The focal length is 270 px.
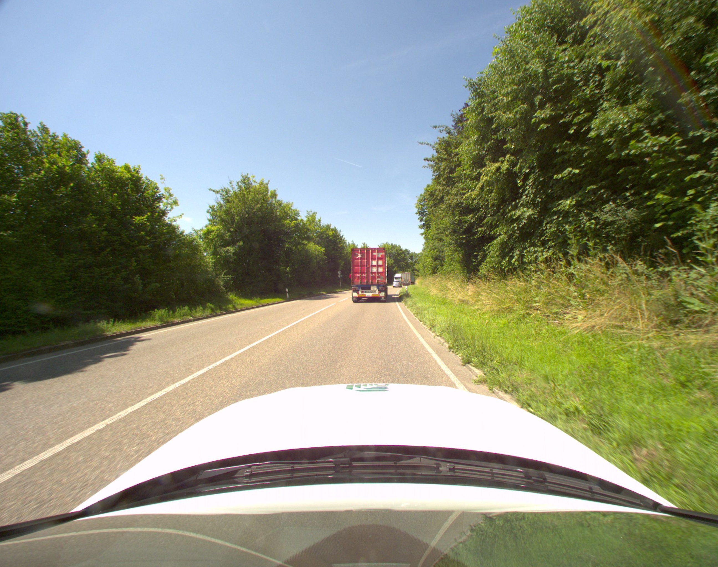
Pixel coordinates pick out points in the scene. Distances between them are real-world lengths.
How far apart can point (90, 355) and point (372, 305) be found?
11.5 meters

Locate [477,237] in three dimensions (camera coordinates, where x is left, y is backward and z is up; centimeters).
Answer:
(-603, -1421, 234)

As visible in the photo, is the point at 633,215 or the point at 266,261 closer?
the point at 633,215

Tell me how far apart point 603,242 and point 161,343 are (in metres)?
10.9

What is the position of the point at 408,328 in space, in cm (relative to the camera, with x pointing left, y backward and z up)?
(-133, -808, -137)

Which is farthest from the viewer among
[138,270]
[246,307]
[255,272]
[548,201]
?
[255,272]

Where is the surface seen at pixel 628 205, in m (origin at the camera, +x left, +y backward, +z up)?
(-5.79, -5.89, 1.66)

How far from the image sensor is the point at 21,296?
8.38m

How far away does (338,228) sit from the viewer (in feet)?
179

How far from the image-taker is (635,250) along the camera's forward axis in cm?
592

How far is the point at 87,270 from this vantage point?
996 centimetres

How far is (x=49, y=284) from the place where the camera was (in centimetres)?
895

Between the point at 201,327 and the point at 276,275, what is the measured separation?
19.9 m

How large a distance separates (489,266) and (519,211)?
368 centimetres

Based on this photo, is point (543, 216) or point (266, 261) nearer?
point (543, 216)

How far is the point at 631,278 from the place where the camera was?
15.8ft

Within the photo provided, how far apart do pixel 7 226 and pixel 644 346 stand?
15889 mm

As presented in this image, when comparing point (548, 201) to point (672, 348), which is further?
point (548, 201)

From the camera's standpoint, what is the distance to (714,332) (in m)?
3.62

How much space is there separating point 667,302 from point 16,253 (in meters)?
16.6

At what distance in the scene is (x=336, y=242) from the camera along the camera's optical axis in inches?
2000

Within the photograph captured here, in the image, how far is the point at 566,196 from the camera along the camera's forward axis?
7.03 metres

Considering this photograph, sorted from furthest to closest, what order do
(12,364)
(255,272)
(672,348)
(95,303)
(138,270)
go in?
(255,272), (138,270), (95,303), (12,364), (672,348)
